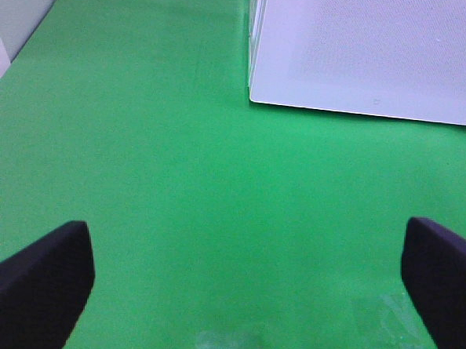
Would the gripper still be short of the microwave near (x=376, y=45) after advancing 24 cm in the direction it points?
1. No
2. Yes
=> 2.
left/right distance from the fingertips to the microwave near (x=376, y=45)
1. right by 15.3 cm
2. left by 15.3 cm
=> 1.
